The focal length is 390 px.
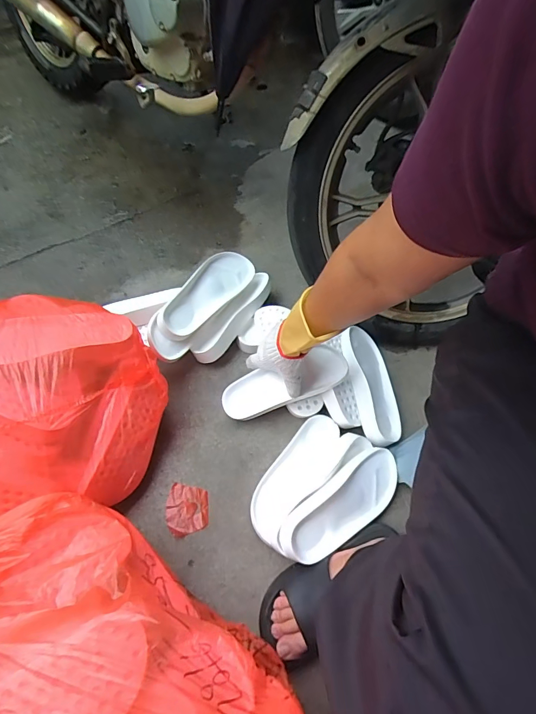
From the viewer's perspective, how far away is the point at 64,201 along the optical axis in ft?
3.45

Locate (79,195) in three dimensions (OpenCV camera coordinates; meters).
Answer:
(-0.523, -0.448, 1.074)

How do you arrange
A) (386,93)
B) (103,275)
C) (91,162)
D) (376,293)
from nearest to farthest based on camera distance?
(376,293) → (386,93) → (103,275) → (91,162)

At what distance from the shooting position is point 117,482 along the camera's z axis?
629 mm

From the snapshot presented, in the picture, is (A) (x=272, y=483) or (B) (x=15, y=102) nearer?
(A) (x=272, y=483)

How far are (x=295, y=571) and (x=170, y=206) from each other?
3.029 ft

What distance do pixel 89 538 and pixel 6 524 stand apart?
0.334ft

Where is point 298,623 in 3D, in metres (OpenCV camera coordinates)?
(0.044, 0.382, 0.553)

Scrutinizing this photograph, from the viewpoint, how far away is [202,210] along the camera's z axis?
1052mm

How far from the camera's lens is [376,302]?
1.409 ft

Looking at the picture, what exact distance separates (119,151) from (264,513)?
1.13m

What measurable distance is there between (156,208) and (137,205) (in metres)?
0.06

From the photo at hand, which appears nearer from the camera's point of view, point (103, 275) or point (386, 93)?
point (386, 93)

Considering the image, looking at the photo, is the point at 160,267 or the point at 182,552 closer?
the point at 182,552

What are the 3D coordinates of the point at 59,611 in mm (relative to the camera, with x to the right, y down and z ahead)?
(-235, 288, 438)

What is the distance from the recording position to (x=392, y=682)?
21.0 centimetres

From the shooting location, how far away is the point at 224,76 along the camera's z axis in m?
0.73

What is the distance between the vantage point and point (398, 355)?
0.85 m

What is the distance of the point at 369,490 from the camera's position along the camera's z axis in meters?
0.66

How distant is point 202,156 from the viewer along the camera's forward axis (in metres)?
1.17

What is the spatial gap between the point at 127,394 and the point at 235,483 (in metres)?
0.25

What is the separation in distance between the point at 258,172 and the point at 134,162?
37.1cm

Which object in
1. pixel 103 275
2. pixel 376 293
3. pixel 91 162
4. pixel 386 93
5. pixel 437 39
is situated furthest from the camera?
pixel 91 162
